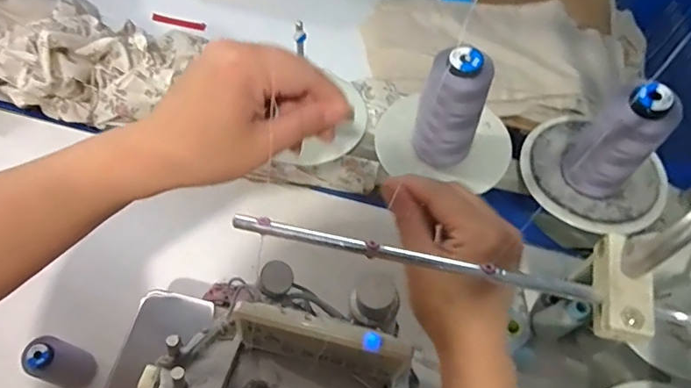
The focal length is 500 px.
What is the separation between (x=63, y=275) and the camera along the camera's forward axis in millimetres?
742

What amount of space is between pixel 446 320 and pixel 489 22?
82.8 cm

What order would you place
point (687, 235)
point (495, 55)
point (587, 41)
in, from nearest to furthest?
1. point (687, 235)
2. point (495, 55)
3. point (587, 41)

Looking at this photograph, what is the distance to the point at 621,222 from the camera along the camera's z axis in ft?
1.42

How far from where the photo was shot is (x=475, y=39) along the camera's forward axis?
3.126 ft

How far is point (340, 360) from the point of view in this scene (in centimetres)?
43.6

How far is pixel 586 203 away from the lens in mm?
439

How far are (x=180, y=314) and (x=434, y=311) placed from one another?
371 mm

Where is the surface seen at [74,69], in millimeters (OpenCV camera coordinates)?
(-444, -202, 796)

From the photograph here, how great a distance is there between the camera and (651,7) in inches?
73.45

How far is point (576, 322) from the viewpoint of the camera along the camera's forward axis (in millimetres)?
621

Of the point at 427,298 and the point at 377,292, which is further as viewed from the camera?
the point at 377,292

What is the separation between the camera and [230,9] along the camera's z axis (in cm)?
109.5

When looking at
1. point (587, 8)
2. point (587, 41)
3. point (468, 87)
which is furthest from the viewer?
point (587, 8)

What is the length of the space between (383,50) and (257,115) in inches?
29.94

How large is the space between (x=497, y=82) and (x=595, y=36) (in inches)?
11.22

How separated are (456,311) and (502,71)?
719 mm

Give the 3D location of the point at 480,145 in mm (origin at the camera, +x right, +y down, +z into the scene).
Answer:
(127, -45, 481)

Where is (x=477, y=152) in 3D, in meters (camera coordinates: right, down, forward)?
(0.123, -0.038, 0.477)

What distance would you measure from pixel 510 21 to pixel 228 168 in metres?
0.88

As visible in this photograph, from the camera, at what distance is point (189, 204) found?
30.66 inches

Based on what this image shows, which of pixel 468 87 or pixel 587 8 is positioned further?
pixel 587 8
